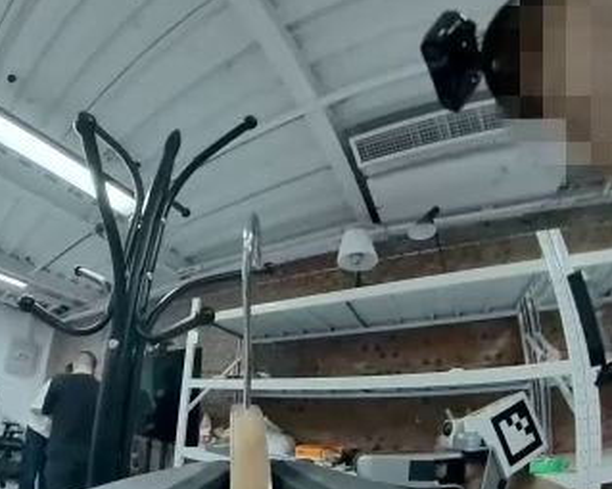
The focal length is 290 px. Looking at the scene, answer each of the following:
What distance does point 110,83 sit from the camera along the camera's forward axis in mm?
1412

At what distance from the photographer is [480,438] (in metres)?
0.249

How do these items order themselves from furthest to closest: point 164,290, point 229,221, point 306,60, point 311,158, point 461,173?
point 164,290 → point 229,221 → point 311,158 → point 461,173 → point 306,60

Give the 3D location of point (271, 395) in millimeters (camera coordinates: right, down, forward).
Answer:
(-221, 1101, 1915)

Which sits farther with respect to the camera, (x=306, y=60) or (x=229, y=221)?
(x=229, y=221)

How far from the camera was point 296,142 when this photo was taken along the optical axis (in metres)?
1.957

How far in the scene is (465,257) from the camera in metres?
1.963

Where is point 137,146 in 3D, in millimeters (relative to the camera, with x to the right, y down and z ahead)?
(-1105, -731, 1804)

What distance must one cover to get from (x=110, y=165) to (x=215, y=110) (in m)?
0.932

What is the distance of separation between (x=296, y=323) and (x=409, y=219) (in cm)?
107.9

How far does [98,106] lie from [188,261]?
77.33 inches

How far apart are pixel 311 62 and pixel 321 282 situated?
4.902ft

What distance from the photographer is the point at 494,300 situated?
1507 millimetres

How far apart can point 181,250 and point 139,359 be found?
286.1 centimetres

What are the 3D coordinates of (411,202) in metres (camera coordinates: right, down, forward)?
(0.689, -0.288, 1.971)

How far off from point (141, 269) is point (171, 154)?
0.244 m

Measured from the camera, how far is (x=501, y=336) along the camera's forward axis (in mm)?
1617

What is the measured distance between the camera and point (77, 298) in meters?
3.415

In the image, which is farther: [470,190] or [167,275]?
[167,275]

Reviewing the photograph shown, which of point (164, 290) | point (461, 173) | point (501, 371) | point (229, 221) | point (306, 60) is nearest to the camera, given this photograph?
point (501, 371)

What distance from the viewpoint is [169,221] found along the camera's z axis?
253.2 centimetres

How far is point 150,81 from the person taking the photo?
1466mm

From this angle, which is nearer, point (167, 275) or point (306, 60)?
point (306, 60)
